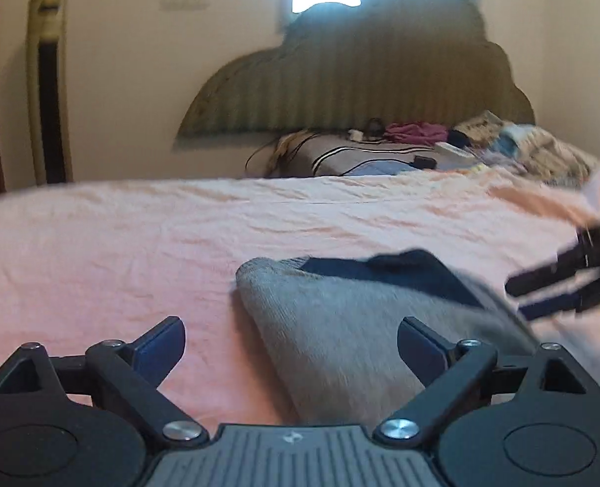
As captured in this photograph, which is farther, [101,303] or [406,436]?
[101,303]

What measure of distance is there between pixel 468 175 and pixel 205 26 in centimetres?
99.5

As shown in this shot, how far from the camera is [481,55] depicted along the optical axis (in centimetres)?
159.8

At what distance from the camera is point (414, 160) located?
3.397ft

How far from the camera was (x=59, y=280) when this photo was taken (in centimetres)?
32.9

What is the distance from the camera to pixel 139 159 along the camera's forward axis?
3.980 feet

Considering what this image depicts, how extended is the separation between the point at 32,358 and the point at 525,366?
0.431ft

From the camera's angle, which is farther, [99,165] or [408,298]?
[99,165]

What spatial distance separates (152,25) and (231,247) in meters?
1.052

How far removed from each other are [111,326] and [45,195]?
0.422 m

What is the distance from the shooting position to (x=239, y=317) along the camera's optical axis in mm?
316

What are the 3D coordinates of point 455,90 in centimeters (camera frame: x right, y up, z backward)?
(77.0, 74.8, -161.4)

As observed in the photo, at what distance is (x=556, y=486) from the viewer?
3.9 cm

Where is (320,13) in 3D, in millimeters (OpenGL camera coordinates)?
(83, 875, -1224)

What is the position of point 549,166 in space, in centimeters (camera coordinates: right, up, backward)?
(95.8, 28.6, -117.1)

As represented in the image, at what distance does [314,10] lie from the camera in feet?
3.974

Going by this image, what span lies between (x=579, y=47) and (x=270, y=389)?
8.265 ft

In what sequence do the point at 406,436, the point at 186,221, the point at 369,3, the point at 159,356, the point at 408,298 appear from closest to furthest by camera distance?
the point at 406,436 < the point at 159,356 < the point at 408,298 < the point at 186,221 < the point at 369,3

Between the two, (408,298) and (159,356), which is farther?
(408,298)

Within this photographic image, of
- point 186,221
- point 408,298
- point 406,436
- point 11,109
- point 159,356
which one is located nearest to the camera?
point 406,436

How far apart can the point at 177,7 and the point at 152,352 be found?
132.5cm

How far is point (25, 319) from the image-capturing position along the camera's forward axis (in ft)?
0.869

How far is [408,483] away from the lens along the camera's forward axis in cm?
4.8
